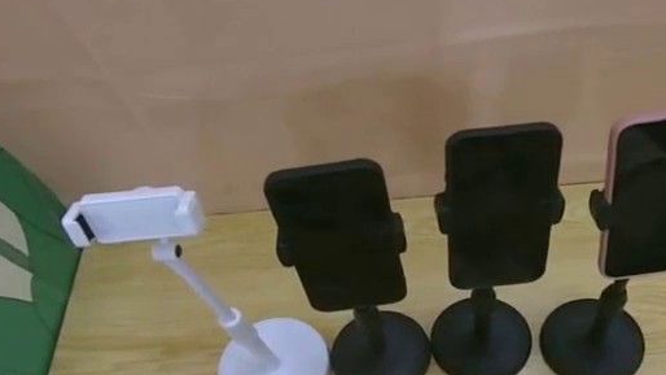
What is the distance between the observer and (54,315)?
79.8cm

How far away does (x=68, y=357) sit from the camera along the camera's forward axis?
0.77 m

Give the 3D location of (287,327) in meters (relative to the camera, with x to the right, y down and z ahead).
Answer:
(-0.052, 0.176, 0.702)

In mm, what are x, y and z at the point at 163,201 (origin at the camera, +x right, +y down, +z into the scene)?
(-104, 10, 407)

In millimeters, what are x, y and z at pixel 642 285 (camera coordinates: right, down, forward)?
(372, 128, 689)

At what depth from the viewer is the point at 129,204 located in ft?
1.35

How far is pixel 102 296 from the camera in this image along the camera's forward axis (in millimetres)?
813

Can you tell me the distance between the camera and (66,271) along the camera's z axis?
0.83 m

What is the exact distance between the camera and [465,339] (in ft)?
2.18

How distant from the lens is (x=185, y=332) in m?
0.76

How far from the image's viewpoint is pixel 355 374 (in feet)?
2.22

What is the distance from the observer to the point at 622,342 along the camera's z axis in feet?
2.05
